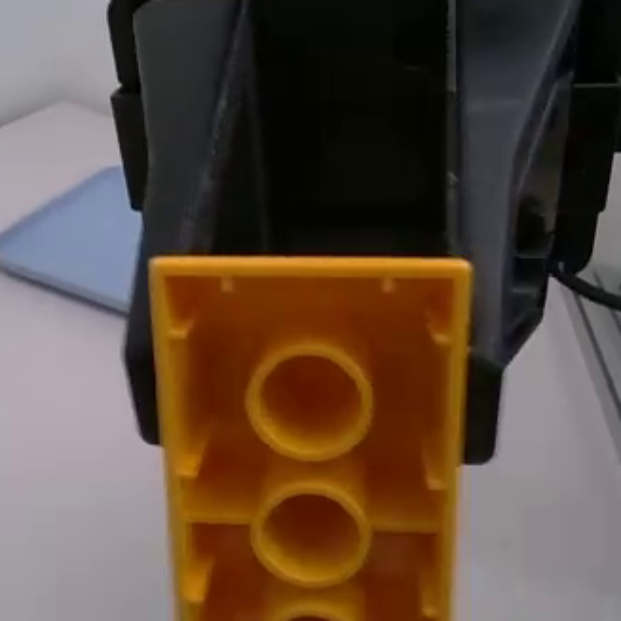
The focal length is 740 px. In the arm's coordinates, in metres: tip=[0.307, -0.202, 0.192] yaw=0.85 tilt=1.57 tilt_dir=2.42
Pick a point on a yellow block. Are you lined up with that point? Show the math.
Yellow block: at (310, 373)
Where the gripper would land, going straight down: (289, 568)
Error right in the picture ≈ -0.005 m (measured parallel to the ground, though from here the point appears right of the landing spot)
Error up in the picture ≈ -0.003 m
Picture right, in the arm's axes = (cos(yaw), sin(yaw)) = (cos(0.85), sin(0.85)) = (0.660, 0.751)
Picture up, in the arm's axes = (-sin(yaw), cos(yaw)) = (-0.751, 0.660)
Move = error right × picture right + error up × picture up = -0.005 × (0.660, 0.751) + (-0.003) × (-0.751, 0.660) = (-0.001, -0.006) m
New position = tip + move = (0.307, -0.202) + (-0.001, -0.006) = (0.306, -0.208) m
Distance to move = √((-0.001)² + (-0.006)²) = 0.006 m
Lined up (within 0.02 m)? 0.006 < 0.02, so yes
